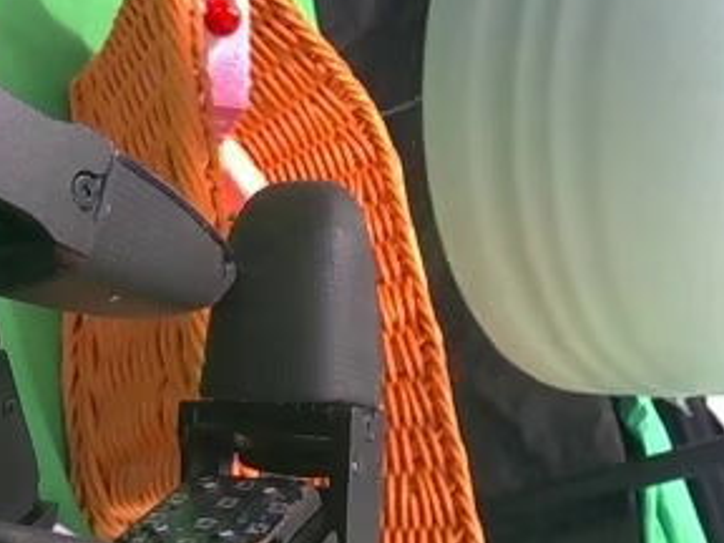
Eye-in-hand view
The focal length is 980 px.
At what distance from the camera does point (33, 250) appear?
The depth is 9.8 centimeters.
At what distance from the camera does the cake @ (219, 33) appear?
The depth is 35.4 centimeters.
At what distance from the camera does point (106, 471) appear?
The depth is 30.4 centimeters.
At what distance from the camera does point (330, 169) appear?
The depth is 51.3 centimeters.
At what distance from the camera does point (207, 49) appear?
The depth is 34.7 centimeters.
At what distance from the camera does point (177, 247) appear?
The depth is 11.7 centimeters.
